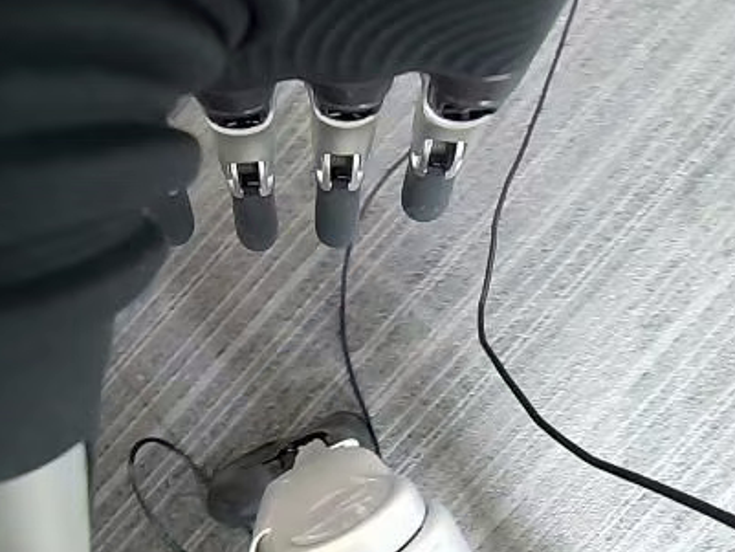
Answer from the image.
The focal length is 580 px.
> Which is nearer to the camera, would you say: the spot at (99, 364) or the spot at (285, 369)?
The spot at (99, 364).
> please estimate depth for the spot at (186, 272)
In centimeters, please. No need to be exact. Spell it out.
Fifty-eight centimetres.
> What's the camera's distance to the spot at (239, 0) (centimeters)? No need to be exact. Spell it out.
Six centimetres.
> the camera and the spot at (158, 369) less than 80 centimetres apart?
Yes.
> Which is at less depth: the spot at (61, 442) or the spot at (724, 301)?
The spot at (61, 442).
